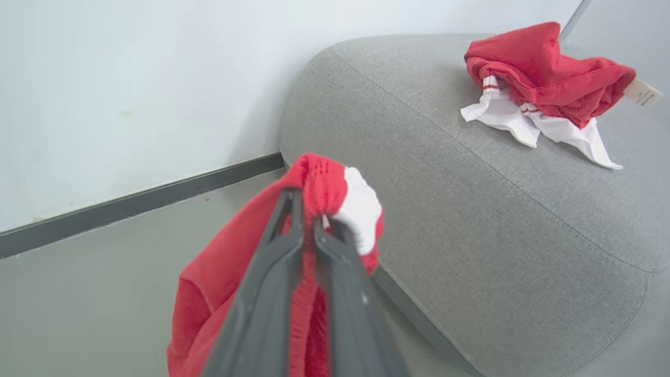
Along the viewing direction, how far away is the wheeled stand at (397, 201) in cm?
not in frame
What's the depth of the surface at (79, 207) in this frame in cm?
45.8
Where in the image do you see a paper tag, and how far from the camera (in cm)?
(642, 92), 36.1 cm
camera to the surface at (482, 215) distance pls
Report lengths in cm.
38.0
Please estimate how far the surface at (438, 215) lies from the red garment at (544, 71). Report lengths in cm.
19.5
